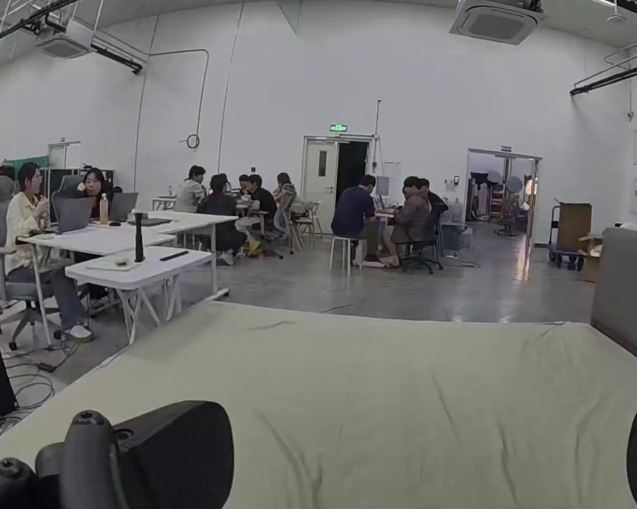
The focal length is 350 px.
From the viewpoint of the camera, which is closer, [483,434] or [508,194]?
[483,434]

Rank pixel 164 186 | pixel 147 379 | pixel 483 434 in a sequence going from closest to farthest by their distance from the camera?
pixel 483 434 → pixel 147 379 → pixel 164 186

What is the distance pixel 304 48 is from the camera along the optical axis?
6.864m

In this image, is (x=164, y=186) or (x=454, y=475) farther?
(x=164, y=186)

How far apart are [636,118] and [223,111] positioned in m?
9.721

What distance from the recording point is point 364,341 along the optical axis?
134.8 cm

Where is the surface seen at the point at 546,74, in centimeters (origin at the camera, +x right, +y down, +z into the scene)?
(482.3, -408.7, 586.2)

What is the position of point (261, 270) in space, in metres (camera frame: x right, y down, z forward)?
(-0.728, 0.207, 4.478)

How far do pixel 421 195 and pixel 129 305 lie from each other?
3709 mm

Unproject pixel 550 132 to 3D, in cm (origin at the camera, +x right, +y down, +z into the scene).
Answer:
(496.4, -273.7, 612.5)

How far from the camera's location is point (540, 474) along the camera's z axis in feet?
1.862

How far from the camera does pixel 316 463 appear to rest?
2.340ft

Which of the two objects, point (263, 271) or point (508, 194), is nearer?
point (263, 271)

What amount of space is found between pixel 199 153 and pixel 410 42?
17.439ft

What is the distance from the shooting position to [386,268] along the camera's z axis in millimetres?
4816

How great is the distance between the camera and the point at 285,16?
20.200ft

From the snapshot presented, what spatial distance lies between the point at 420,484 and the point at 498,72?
7.908 meters

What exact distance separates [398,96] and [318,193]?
2.664 m

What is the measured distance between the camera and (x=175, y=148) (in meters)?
7.874

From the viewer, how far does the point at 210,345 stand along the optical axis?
1.296 meters

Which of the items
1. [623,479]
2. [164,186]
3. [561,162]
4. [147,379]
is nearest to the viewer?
[623,479]

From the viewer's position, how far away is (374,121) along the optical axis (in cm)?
690.0

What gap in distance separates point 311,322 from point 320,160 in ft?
20.263
